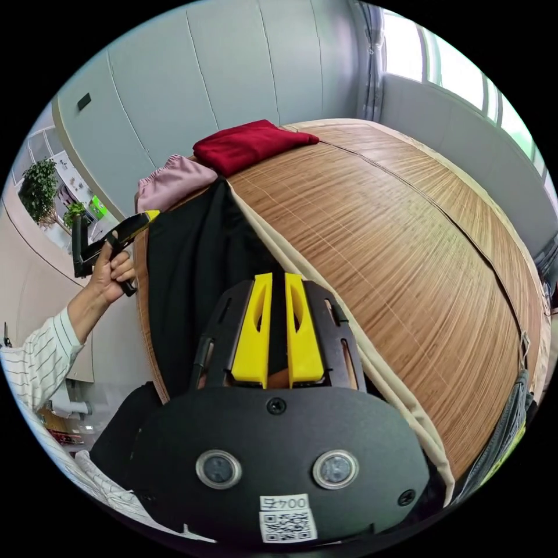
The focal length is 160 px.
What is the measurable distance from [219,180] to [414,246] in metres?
0.519

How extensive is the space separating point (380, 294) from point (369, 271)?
0.142 feet

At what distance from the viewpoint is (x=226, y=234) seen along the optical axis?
309 millimetres

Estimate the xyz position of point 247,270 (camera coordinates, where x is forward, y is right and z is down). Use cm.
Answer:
(27.0, -5.8, -2.1)

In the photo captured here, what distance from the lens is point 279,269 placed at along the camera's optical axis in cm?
25.8

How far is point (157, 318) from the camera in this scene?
235 millimetres

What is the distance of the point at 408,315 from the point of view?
0.692 ft

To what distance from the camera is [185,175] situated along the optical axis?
392mm

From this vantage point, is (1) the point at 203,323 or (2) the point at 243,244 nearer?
(1) the point at 203,323

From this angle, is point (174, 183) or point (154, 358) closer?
point (154, 358)

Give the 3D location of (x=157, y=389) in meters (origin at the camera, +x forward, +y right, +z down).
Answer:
(0.182, -0.202, 0.173)

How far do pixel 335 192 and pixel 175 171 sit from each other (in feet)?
1.749

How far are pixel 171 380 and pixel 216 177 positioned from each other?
0.523 meters

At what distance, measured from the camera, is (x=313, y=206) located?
324 millimetres

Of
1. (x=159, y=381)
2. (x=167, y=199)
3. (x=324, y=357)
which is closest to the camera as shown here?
(x=324, y=357)

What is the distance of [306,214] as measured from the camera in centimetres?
31.5

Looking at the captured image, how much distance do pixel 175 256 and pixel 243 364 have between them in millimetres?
326

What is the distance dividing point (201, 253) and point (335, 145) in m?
0.657

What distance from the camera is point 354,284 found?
0.789 ft

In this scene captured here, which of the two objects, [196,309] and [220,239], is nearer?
[196,309]

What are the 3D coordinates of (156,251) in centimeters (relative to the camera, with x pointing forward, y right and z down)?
(30.3, -28.8, -7.2)

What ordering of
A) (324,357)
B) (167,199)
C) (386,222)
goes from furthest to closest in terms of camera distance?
1. (167,199)
2. (386,222)
3. (324,357)

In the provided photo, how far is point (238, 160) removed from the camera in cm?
41.0
